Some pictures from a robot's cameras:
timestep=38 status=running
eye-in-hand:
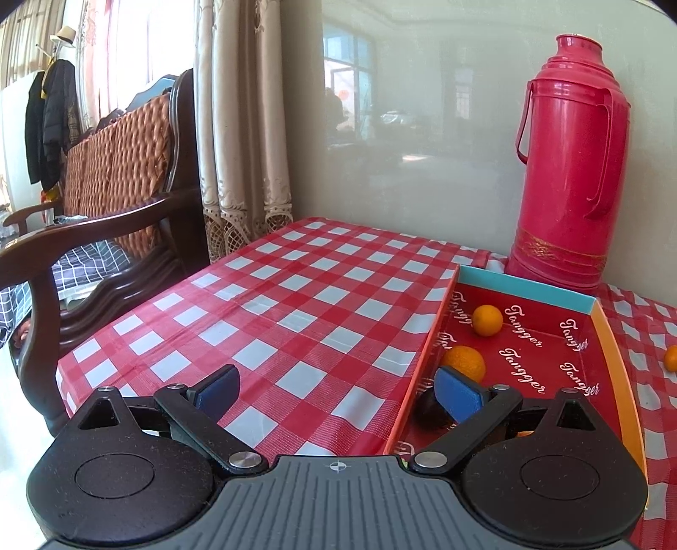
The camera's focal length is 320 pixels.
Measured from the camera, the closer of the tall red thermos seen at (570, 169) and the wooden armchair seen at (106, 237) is the tall red thermos.
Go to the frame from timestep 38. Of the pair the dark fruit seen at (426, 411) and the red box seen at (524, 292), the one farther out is the red box.
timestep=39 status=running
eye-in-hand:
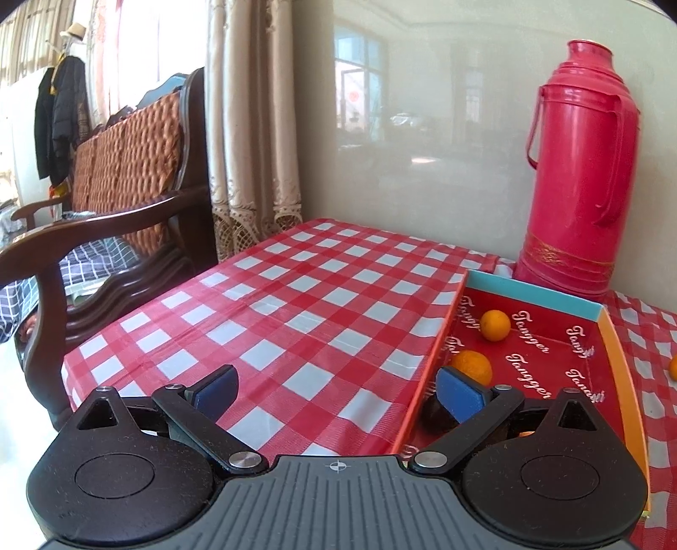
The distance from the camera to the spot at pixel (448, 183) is 51.3 cm.
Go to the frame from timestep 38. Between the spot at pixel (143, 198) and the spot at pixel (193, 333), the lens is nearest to the spot at pixel (193, 333).
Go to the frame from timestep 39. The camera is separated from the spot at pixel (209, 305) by 36.0 cm.
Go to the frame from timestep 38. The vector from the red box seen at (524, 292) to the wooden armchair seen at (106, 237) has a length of 70.6 cm.
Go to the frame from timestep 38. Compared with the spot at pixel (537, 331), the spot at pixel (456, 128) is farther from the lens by 15.9 cm.
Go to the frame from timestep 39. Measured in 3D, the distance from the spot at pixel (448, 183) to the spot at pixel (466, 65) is 22.1 cm.
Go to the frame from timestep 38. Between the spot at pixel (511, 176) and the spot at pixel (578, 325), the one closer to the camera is the spot at pixel (578, 325).
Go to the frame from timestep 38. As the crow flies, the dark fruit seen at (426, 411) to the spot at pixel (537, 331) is 18.7 cm.
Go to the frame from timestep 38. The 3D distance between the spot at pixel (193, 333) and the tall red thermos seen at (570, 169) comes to 46.1 cm.
